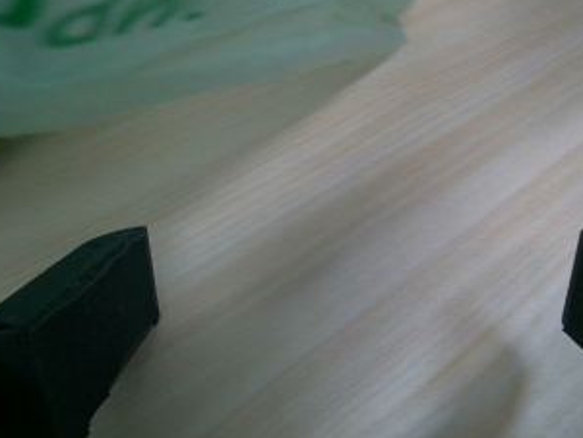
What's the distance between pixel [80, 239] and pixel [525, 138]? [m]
About 0.137 m apart.
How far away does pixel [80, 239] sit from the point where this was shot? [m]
I'd say 0.108 m.
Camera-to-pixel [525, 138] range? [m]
Roughly 0.134 m.
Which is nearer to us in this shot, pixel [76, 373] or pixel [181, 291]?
Pixel [76, 373] is nearer.
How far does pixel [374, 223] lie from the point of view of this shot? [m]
Estimated at 0.115 m.
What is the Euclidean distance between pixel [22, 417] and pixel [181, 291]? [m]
Just about 0.046 m.
